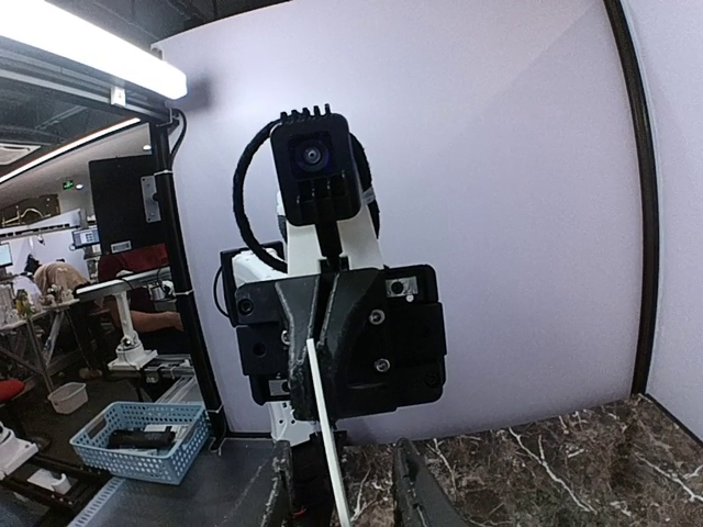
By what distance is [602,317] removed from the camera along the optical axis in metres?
0.689

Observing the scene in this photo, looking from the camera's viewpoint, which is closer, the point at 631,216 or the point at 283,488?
the point at 283,488

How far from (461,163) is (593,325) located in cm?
46.3

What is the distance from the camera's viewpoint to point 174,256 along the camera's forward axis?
2.385 ft

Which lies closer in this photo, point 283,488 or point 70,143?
point 283,488

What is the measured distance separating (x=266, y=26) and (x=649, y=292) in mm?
997

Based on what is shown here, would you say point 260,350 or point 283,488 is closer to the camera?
point 283,488

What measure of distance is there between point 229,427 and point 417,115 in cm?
79.5

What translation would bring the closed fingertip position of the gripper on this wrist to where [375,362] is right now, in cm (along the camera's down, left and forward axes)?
(-0.9, -1.4, 6.6)

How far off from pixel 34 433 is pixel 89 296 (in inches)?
79.85

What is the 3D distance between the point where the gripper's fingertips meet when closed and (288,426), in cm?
46.2

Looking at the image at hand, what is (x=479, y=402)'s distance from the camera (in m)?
0.733

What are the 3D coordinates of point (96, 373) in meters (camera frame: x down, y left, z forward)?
(0.990, 2.216, 2.808)

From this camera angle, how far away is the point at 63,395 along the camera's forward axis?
2.204 m

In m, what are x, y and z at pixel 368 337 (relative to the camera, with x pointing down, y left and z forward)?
(0.032, -0.012, 0.160)

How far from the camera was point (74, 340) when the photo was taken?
2.955 metres

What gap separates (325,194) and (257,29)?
661 millimetres

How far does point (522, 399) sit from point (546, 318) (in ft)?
0.612

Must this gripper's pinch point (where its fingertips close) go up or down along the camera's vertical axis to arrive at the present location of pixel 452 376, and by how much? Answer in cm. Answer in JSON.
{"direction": "down", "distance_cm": 17.9}

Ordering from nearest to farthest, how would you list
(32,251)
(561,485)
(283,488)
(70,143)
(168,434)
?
1. (283,488)
2. (561,485)
3. (168,434)
4. (32,251)
5. (70,143)

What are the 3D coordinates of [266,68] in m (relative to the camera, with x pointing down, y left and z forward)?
(-0.381, 0.146, 0.655)

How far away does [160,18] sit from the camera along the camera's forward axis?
229.7 cm

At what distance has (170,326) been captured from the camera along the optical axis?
125.9 cm

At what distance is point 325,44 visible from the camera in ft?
2.088

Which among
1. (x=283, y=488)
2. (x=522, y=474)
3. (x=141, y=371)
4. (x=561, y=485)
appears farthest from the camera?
(x=141, y=371)

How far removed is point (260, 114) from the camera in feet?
2.213

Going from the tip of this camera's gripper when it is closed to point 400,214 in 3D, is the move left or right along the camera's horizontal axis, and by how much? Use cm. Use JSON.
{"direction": "right", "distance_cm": 10.9}
